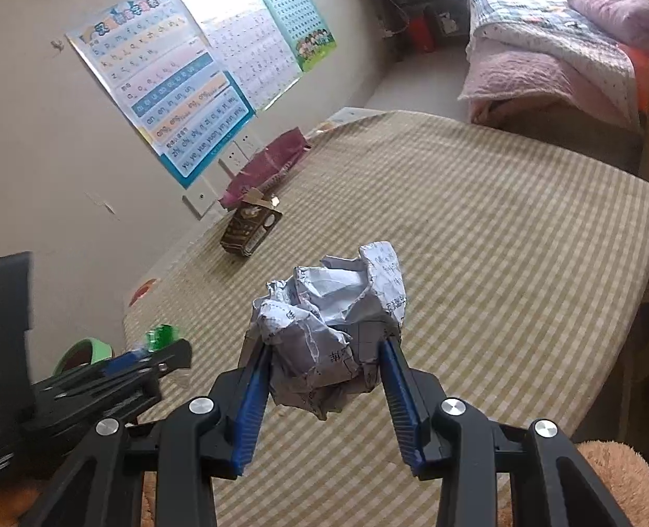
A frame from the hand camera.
Question: depth from camera for the crumpled white paper ball at [334, 323]
Answer in centimeters. No need to be exact. Just the number.
Answer: 11

Question: Say whether pixel [284, 11] is located less than 50 cm from the camera that shot this.
Answer: Nope.

Question: closest to cam between pixel [411, 142] and pixel [170, 68]?
Answer: pixel [411, 142]

Question: Need depth of pixel [550, 117] from the camera. Answer in centimeters. No need to be exact. Just the number.
Answer: 30

Question: What distance separates pixel [416, 91] from the camera? Answer in centimeters. No need to be exact. Just the number.
Answer: 154

Question: Give the depth of pixel [286, 520] relative to the camera. Answer in centimeters. No need to be exact. Just the number.
Answer: 17

Question: How far does the camera sit from pixel [395, 387]? Answer in centimeters. No need to be exact. Just the number.
Answer: 9

